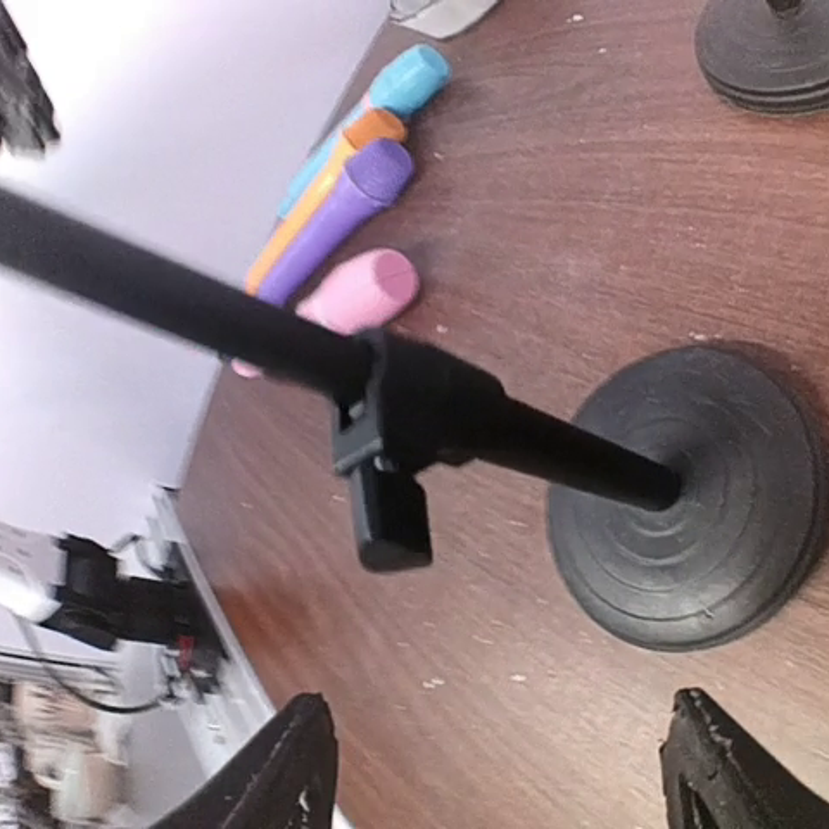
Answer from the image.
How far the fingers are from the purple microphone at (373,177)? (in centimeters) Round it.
Looks like 38 centimeters.

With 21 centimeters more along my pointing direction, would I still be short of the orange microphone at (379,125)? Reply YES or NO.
YES

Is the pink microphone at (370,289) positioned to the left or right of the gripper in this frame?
From what I can see, left.

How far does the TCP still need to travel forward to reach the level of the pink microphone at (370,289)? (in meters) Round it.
0.27 meters or so.

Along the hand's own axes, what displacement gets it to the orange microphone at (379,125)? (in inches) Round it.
Move the gripper 3 inches to the left, 5 inches up and 16 inches forward.

